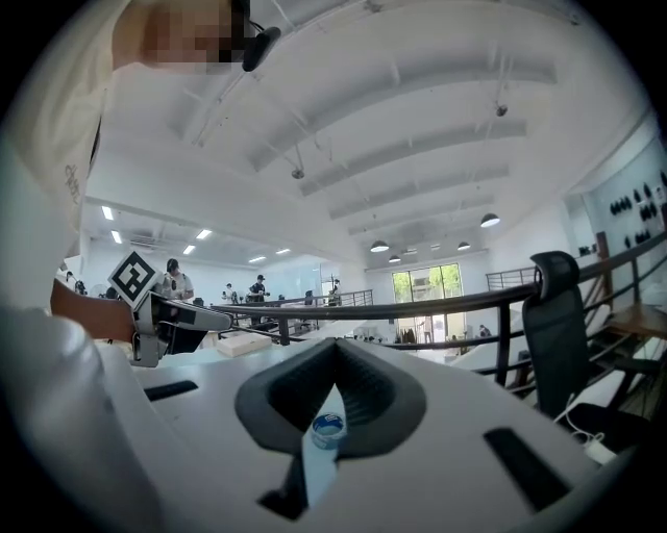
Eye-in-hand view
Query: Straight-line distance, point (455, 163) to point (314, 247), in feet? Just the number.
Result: 14.0
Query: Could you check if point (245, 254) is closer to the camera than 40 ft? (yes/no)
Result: Yes
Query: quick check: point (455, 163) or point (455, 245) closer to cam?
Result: point (455, 163)
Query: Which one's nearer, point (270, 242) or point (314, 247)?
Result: point (270, 242)
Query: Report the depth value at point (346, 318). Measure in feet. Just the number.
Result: 2.9
